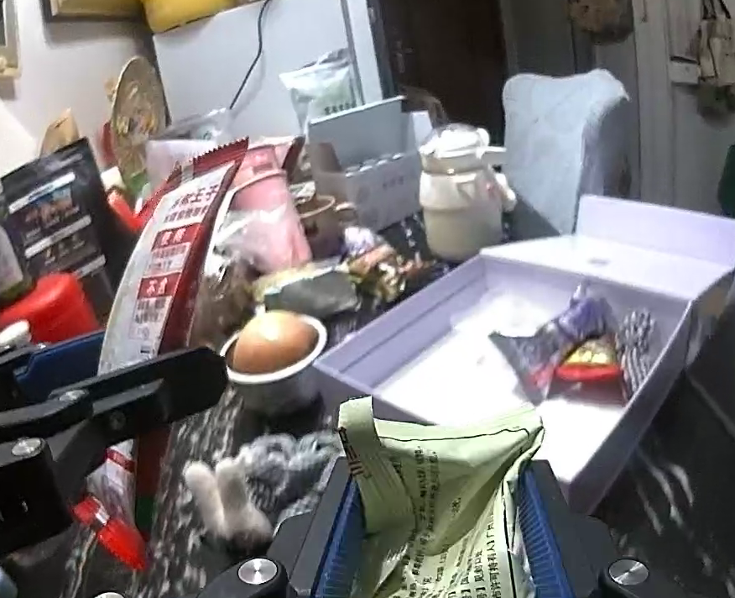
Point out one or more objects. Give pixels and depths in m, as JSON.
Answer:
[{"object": "crumpled green packet", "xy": [446, 544], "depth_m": 0.103}, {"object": "open lilac box", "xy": [455, 343], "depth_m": 0.476}, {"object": "striped soft toy", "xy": [262, 477], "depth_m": 0.306}]

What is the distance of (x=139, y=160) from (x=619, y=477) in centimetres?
83.9

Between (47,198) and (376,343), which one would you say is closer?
(376,343)

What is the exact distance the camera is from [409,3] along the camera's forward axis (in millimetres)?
3456

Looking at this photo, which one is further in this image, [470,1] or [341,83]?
[470,1]

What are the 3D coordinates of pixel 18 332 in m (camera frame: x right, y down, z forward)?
(-0.312, 0.022, 0.381)

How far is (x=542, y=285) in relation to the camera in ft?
1.54

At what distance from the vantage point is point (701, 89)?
1653 mm

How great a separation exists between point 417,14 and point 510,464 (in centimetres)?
404.1

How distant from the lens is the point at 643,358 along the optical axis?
1.140 ft

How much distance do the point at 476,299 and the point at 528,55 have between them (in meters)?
3.54

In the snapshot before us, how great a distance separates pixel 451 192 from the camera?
58.6cm

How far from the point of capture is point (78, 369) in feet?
0.55

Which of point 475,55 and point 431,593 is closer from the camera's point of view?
point 431,593

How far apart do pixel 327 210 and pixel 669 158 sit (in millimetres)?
1746

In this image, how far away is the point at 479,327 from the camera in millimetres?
493

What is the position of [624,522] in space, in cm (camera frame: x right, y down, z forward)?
(15.4, 13.6, 26.5)

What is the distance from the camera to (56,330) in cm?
42.2
